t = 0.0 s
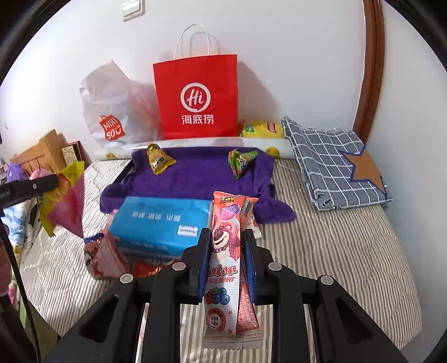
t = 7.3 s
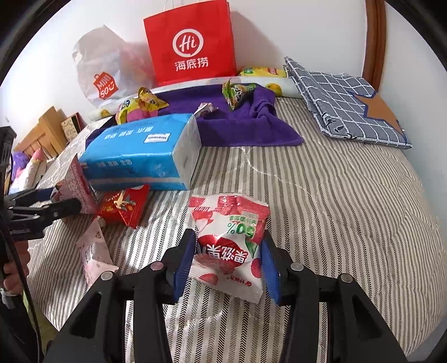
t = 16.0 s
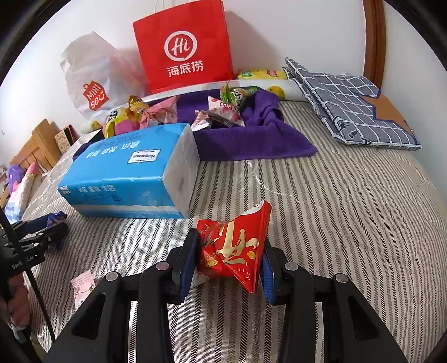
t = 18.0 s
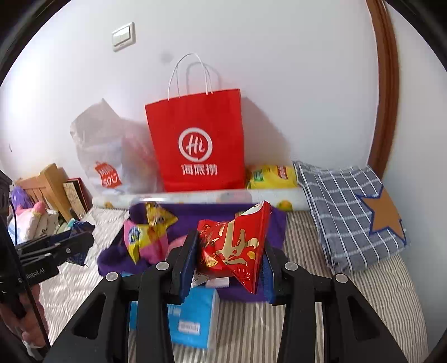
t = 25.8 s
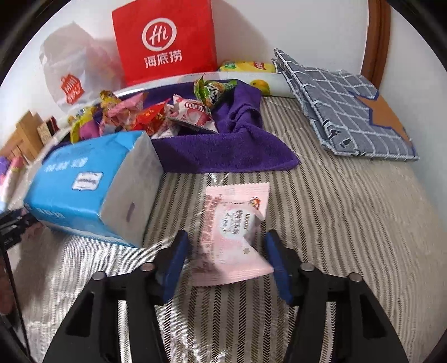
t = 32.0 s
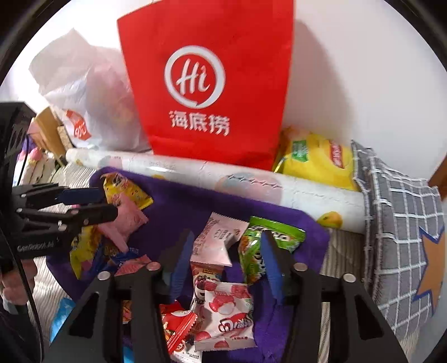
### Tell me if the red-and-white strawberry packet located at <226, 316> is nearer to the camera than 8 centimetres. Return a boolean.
false

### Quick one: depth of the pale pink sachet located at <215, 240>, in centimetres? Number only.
18.0

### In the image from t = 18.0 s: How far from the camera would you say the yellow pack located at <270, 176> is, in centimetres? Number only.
44.9

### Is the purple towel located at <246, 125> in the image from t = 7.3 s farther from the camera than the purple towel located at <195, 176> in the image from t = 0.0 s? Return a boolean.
false

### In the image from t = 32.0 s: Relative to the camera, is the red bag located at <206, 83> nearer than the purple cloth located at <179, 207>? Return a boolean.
true

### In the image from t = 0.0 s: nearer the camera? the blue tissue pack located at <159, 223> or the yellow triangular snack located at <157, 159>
blue tissue pack

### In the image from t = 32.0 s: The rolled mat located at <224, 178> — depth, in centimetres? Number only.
21.5

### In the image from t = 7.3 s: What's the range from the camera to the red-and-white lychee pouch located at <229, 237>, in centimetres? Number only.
9.8

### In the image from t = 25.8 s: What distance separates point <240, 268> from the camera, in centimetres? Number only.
9.9

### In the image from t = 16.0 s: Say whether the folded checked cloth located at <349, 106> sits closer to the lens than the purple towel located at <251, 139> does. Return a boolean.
false

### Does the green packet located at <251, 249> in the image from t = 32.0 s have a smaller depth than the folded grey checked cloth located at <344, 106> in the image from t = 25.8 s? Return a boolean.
true

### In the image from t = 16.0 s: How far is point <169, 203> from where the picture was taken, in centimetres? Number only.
12.7

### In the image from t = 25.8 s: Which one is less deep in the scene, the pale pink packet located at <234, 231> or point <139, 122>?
pale pink packet located at <234, 231>

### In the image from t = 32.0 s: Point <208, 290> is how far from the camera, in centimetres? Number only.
13.0

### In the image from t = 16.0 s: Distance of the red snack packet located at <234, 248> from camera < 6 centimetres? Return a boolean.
false

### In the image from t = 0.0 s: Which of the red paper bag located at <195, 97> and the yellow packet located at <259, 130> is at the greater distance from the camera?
yellow packet

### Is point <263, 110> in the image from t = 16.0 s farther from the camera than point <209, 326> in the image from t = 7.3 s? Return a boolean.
true

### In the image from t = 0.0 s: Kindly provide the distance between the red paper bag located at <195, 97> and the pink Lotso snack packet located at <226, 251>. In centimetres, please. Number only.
42.3

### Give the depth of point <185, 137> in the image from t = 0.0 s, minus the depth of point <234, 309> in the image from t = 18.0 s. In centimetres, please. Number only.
27.1

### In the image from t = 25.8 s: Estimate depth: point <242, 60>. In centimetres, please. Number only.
36.5

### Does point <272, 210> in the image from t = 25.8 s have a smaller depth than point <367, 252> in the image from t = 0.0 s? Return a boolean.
true

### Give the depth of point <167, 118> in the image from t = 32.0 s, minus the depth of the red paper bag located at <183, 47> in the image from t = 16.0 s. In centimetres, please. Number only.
-5.9

